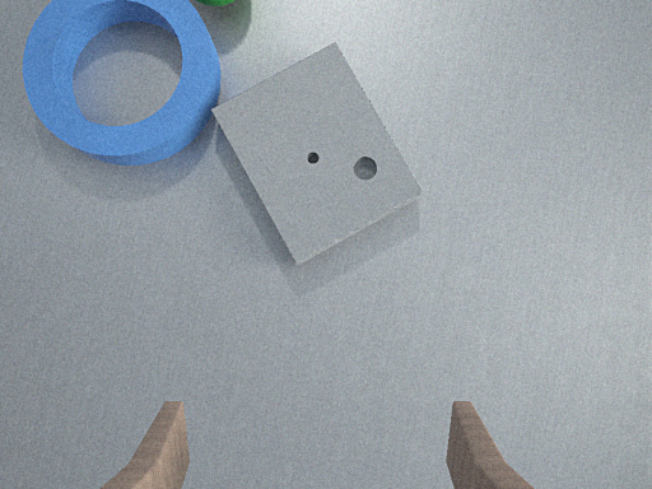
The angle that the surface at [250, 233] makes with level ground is 0°.
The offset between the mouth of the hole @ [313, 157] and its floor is 0.3 inches.
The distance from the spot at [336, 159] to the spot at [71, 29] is 7.0 inches.
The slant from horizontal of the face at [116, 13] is 90°.
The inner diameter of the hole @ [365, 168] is 0.5 inches.
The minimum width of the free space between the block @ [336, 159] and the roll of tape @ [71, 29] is 0.2 inches.
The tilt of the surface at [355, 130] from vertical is 90°.
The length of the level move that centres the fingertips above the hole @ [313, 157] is 4.4 inches.
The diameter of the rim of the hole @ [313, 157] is 0.3 inches.
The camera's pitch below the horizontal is 85°.
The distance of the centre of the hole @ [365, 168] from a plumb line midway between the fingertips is 4.2 inches.
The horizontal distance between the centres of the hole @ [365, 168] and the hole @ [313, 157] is 1.2 inches.
